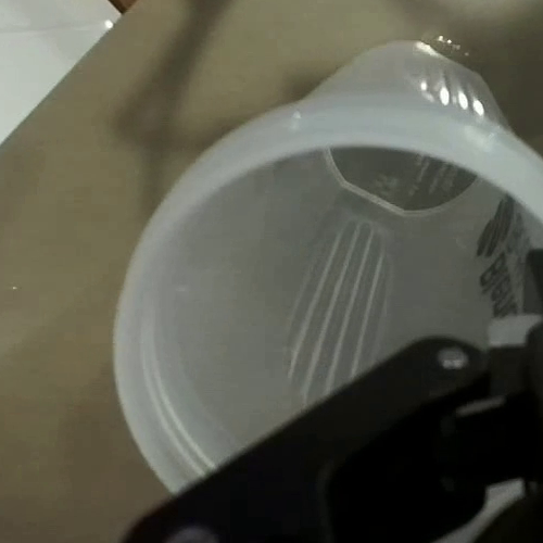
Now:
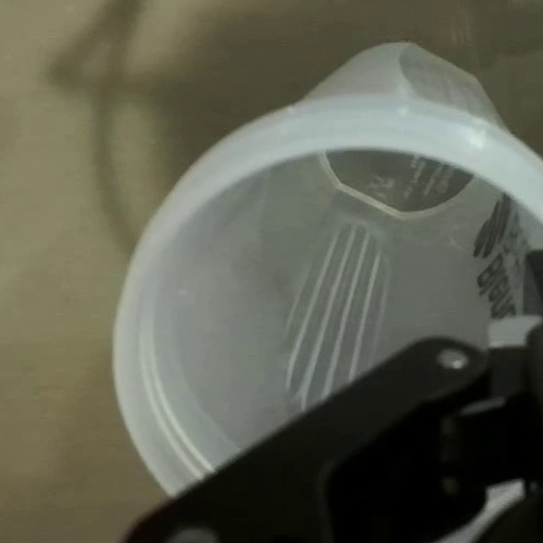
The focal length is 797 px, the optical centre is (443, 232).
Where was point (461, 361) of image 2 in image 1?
on the gripper
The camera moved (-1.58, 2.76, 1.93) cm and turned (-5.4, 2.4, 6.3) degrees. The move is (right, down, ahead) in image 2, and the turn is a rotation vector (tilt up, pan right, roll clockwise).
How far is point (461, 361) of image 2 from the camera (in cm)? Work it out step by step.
Same point in image 1: it moves with the camera, so can't triangulate
Depth ≈ 12.0 cm
